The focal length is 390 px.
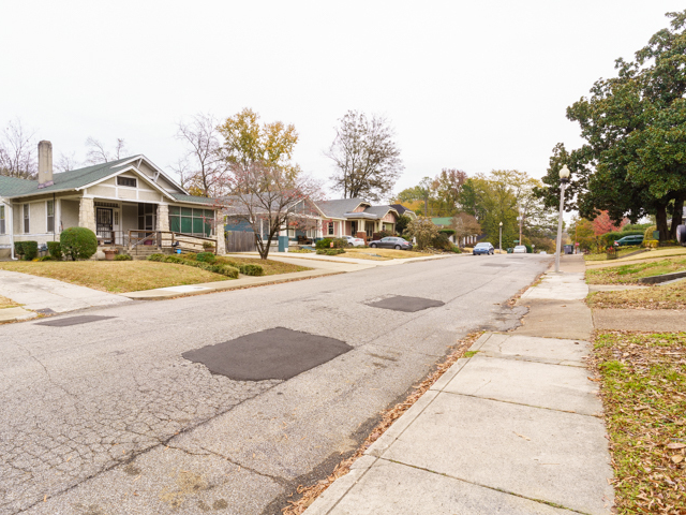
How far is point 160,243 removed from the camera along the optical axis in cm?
2411

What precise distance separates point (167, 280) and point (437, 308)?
33.6 ft

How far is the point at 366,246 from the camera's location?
44603 mm

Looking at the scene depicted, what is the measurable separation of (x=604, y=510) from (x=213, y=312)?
26.3ft

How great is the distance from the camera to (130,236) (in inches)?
945

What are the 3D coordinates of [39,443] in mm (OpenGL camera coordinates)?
(-2602, -1592, -3345)

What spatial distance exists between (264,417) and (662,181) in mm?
26374

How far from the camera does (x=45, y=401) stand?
4179 mm

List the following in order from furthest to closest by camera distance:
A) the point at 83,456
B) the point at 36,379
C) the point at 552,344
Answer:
the point at 552,344 → the point at 36,379 → the point at 83,456

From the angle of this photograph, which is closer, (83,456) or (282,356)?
(83,456)

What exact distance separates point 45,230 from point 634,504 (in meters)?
27.9

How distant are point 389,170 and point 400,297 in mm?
50250

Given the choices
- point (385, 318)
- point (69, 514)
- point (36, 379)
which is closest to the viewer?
point (69, 514)

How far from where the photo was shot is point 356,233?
160 feet

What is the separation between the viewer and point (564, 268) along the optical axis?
21.3m

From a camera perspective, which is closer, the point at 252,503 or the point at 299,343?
the point at 252,503

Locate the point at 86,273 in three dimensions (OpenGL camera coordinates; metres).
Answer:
(-9.65, -0.58, -14.70)

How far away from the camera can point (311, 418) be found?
12.9 ft

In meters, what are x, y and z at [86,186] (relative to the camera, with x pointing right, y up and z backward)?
(-13.57, 3.77, -20.69)

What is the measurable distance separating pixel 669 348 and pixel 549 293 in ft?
23.5

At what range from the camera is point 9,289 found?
12153 millimetres

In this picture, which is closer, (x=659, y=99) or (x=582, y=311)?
(x=582, y=311)

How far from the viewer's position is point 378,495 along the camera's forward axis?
264 centimetres
